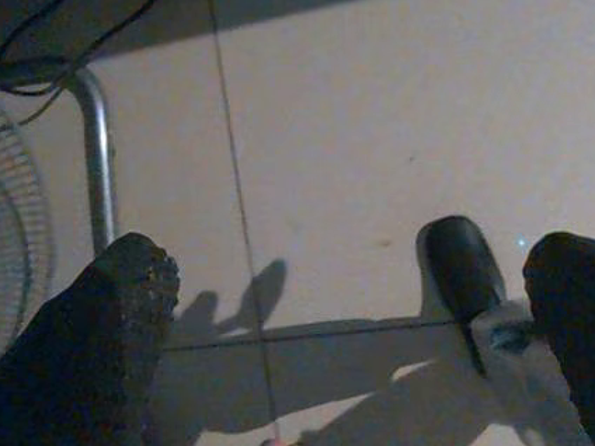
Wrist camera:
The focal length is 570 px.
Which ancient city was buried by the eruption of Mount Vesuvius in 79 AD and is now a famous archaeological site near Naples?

The ancient city was Pompeii.

From where this photo was taken, how far away is the beige floor tiles at (410, 139)?

62.6 cm

How far is point (336, 121) located from the beige floor tiles at (410, 139)?

8.6 cm

If you measured straight from point (588, 380) to point (500, 48) with a ruler, what would you get?

58.4 cm

Which is nearest the camera out of point (28, 97) and point (500, 48)?

Point (500, 48)

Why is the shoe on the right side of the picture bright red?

The shoe is black, not red.

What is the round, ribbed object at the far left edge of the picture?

The wire grille of a fan.

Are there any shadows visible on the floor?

Yes, there are several shadows on the floor.

